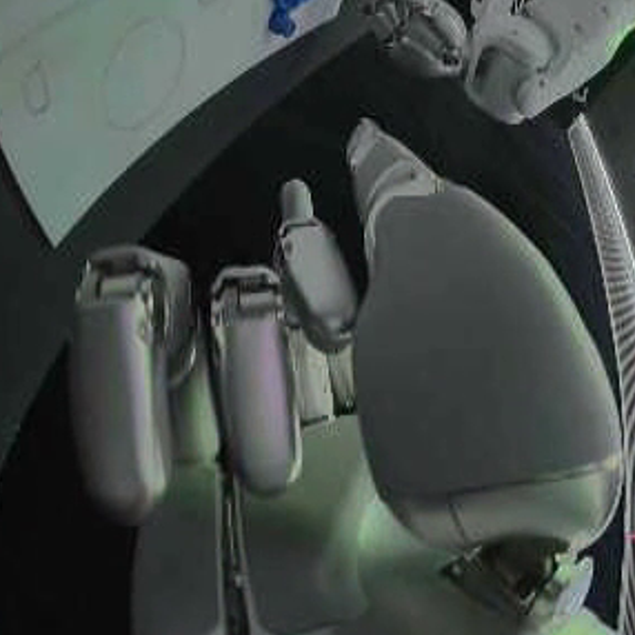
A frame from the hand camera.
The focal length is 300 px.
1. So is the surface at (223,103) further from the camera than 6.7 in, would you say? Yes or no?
yes
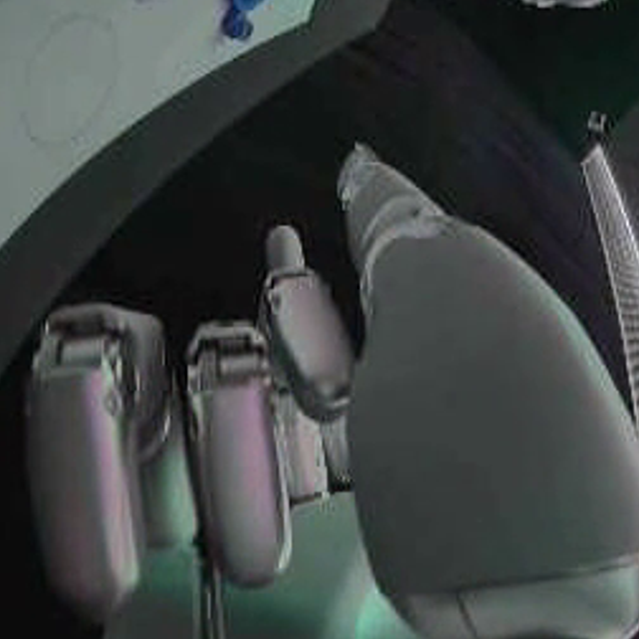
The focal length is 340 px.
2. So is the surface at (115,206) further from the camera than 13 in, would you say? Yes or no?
no
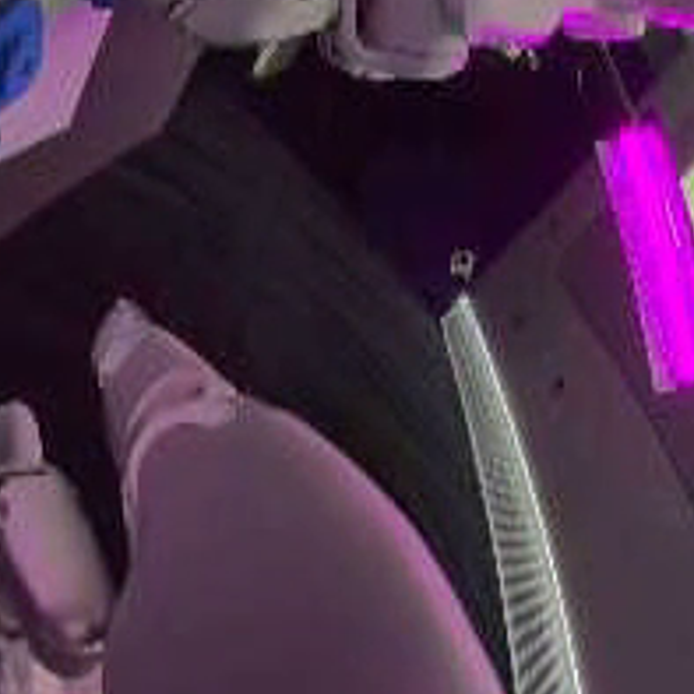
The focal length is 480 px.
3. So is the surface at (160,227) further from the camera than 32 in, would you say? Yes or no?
yes
